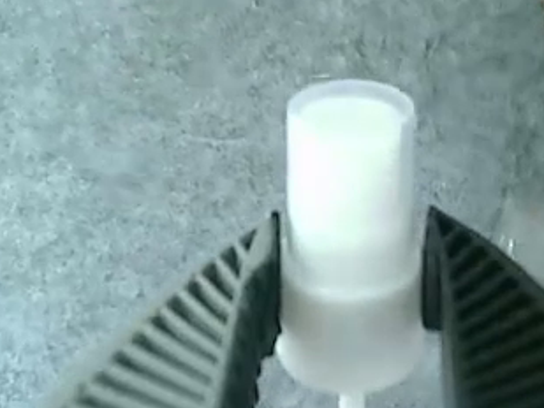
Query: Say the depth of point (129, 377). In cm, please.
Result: roughly 10.1 cm
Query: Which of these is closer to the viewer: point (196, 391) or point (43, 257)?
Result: point (196, 391)
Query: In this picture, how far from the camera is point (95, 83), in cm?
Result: roughly 28.8 cm
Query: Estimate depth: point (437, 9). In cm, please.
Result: roughly 27.0 cm
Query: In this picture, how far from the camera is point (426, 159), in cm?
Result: roughly 27.2 cm
